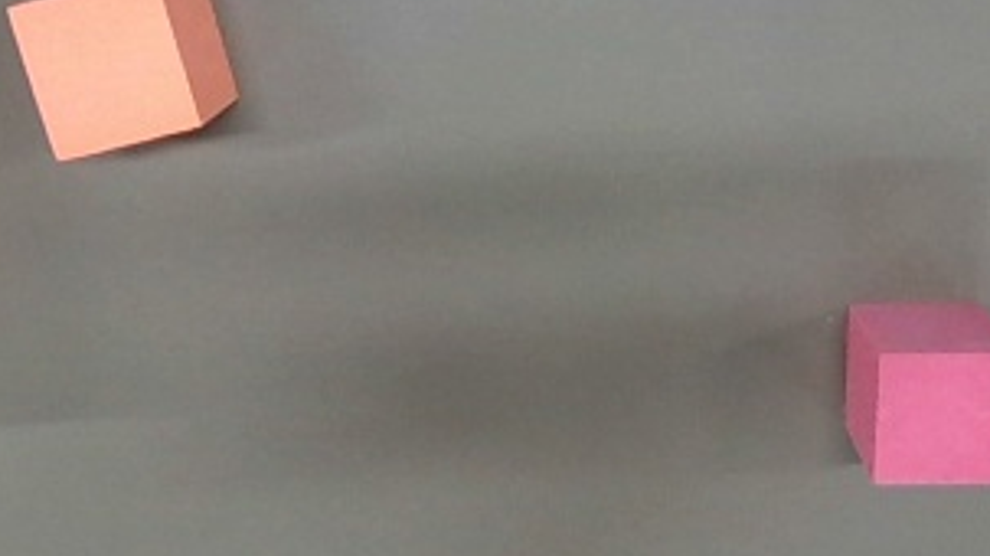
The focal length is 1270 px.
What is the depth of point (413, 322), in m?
0.569
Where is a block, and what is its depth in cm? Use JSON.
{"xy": [122, 53], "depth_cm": 47.9}
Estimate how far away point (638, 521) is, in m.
0.592
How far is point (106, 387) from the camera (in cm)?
57.6
